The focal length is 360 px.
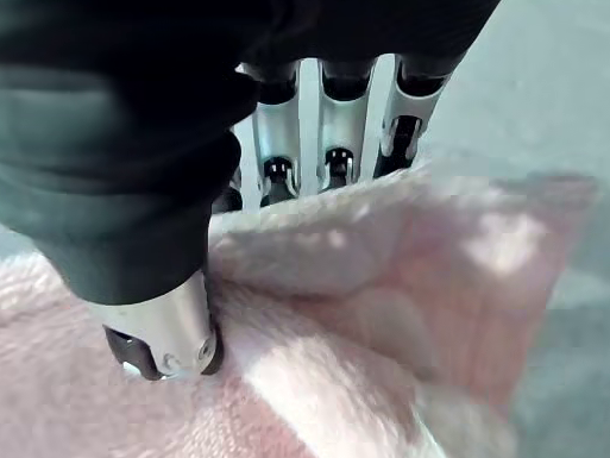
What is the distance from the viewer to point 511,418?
198 millimetres

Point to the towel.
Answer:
[370,320]

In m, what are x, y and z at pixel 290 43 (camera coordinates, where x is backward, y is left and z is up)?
(-0.063, 0.003, 0.033)

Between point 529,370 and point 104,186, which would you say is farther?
point 529,370

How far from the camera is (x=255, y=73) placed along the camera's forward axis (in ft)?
0.327

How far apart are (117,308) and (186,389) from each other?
0.046 meters

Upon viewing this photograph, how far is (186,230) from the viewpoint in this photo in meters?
0.063

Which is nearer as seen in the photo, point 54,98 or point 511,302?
point 54,98

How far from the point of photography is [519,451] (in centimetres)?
19.5

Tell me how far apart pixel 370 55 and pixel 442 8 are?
0.049 feet

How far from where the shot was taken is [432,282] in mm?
191

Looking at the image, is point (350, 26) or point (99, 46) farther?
point (350, 26)

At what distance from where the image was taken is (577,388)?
0.710 ft

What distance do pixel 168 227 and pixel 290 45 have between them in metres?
0.038

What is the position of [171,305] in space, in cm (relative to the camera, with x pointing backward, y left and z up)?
(-7.6, 2.9, -1.6)

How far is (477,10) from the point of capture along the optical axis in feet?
0.235

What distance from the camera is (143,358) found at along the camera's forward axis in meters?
0.085
